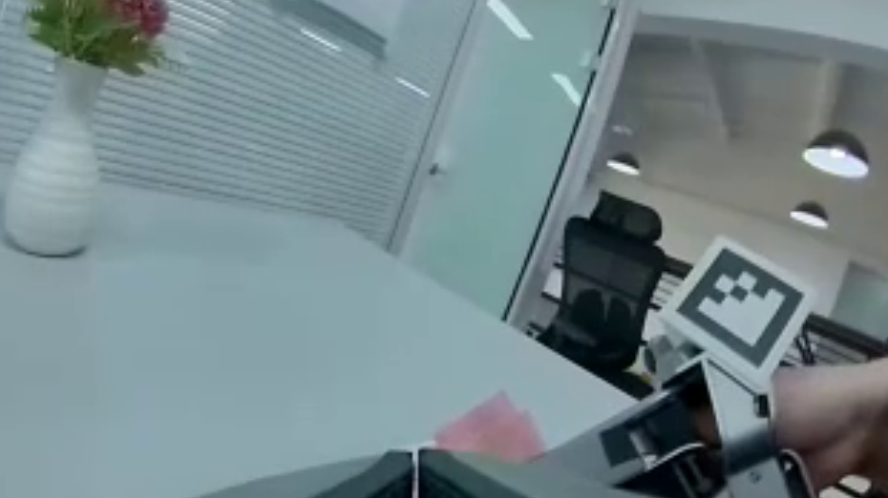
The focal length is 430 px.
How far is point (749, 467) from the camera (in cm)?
16.4
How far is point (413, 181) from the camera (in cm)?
139.6
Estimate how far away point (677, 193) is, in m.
4.428
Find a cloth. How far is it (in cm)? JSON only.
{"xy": [491, 430], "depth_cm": 24.8}
